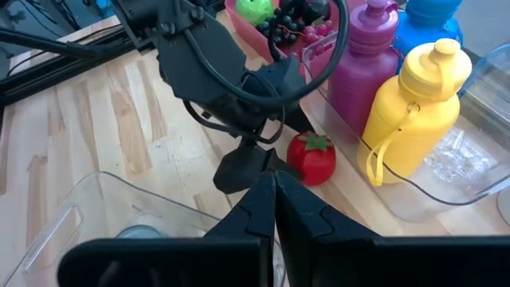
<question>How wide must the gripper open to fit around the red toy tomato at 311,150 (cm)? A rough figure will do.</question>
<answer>Looks like 5cm.</answer>
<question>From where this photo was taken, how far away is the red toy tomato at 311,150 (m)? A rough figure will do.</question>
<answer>I'd estimate 0.31m.</answer>
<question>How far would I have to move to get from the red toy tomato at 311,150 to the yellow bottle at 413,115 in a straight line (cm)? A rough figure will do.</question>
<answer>~12cm</answer>
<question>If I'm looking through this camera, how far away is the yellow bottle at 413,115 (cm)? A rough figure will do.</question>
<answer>The depth is 23cm.</answer>
